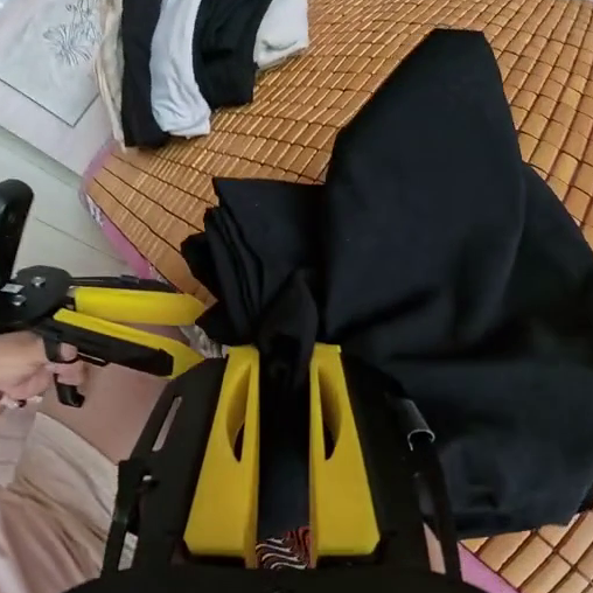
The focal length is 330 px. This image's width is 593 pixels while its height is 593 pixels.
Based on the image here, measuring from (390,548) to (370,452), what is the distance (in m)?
0.025

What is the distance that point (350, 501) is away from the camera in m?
0.060

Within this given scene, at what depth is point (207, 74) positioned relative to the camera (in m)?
0.339

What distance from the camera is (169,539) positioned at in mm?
50

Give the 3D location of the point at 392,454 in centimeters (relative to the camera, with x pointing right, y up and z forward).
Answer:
(2.4, -3.8, 7.1)

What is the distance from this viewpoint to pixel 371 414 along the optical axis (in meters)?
0.084

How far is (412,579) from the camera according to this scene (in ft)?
0.130

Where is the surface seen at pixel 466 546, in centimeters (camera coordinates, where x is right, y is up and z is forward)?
(9.2, -12.6, 12.5)

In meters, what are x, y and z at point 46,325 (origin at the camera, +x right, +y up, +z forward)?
(-0.146, -0.012, 0.158)

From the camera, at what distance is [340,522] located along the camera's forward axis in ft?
0.184

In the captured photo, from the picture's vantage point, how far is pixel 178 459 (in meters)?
0.068

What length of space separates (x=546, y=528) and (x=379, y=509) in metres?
0.139

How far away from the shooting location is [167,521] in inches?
2.10

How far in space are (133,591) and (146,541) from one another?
0.014 metres

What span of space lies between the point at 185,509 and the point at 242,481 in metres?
0.014

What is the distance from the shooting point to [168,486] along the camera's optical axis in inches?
2.41
